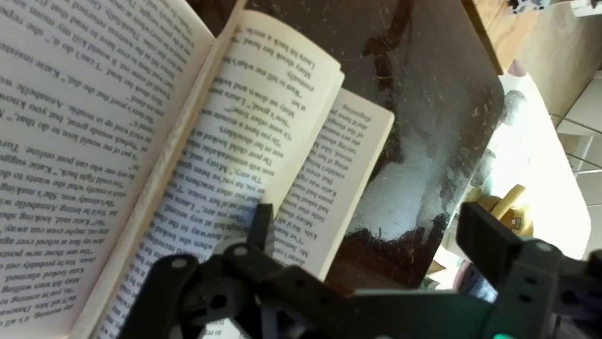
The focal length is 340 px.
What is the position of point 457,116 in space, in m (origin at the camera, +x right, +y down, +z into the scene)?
(0.171, -0.061, 0.383)

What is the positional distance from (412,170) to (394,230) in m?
0.06

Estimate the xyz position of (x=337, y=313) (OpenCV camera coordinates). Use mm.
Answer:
(8, 32, 79)

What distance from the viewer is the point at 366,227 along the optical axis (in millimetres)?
331

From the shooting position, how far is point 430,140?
0.36 m

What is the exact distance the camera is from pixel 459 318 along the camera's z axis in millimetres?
86

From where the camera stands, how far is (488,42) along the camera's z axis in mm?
412

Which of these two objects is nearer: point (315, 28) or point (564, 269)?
point (564, 269)

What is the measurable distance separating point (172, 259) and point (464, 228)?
0.12 m

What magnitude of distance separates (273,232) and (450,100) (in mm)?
295

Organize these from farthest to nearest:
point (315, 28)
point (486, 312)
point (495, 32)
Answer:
point (495, 32), point (315, 28), point (486, 312)

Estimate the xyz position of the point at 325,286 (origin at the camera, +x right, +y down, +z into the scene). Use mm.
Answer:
(6, 30, 90)

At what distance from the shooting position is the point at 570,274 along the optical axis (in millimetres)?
111

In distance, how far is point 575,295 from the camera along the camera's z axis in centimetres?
11.3

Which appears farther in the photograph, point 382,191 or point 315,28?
point 382,191

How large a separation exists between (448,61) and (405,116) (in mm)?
80

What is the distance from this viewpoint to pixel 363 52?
283 millimetres

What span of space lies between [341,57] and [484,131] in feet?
0.82

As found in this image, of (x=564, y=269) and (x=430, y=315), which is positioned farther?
(x=564, y=269)

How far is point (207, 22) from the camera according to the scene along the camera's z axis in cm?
20.5

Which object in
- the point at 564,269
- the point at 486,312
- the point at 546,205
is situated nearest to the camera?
the point at 486,312

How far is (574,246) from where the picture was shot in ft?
5.50

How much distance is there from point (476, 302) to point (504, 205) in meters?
1.17
